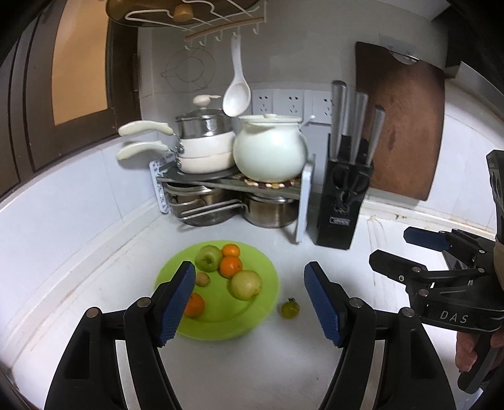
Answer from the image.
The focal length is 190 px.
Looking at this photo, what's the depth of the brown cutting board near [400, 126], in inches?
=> 13.1
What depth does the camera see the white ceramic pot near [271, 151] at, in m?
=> 0.328
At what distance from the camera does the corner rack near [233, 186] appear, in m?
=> 0.390
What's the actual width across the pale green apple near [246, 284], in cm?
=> 5.0
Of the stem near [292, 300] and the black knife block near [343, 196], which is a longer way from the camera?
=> black knife block
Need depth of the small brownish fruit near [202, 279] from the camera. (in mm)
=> 313
